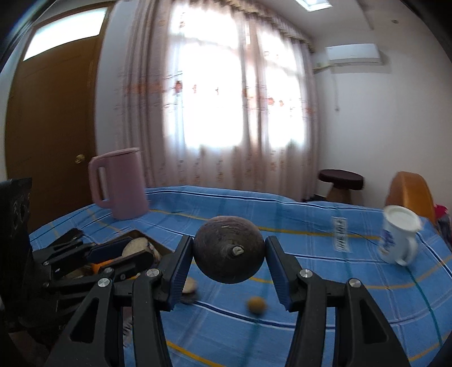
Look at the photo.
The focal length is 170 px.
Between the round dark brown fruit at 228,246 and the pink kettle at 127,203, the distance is 48.8 cm.
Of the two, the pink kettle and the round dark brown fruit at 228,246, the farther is the pink kettle.
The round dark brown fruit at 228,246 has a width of 4.7 cm.
